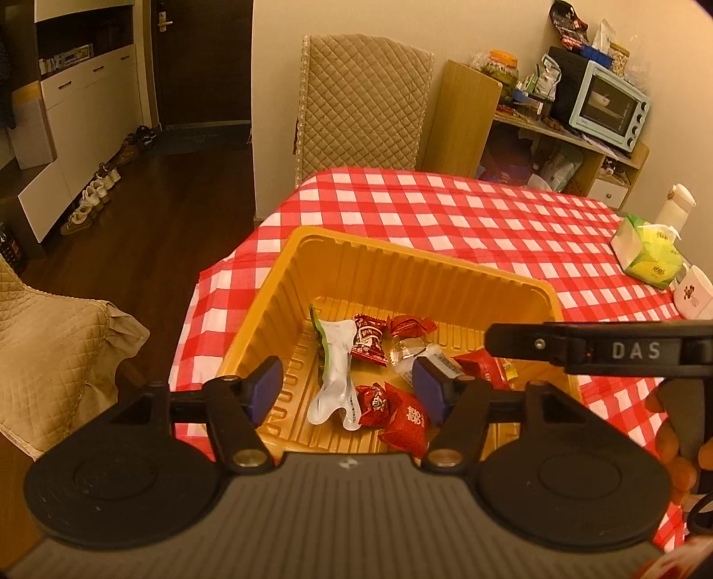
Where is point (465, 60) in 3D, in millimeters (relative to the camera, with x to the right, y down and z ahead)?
(454, -852, 1016)

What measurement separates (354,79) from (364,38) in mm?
143

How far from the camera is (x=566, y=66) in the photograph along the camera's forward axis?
869 millimetres

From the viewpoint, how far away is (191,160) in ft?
6.738

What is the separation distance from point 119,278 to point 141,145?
1.450m

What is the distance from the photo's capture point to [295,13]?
863mm

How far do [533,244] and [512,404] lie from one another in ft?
1.491

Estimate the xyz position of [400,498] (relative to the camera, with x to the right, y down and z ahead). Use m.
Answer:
(0.009, 0.038, 0.049)

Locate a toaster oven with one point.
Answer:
(611,105)

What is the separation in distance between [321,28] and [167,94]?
7.023 ft

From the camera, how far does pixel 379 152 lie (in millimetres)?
1087

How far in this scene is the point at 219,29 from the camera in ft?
6.293

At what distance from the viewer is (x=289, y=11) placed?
85.7 cm

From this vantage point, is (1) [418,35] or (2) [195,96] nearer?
(1) [418,35]

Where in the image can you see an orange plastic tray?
[401, 276]

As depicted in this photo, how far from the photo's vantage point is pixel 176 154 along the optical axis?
2.123 meters

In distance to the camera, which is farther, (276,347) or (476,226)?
(476,226)

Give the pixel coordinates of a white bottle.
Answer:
(675, 207)

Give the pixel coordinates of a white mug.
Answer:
[693,296]

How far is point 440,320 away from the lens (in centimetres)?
33.2

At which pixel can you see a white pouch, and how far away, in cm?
(337, 383), 24.9 cm

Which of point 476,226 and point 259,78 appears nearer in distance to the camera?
point 476,226

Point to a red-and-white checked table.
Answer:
(468, 214)
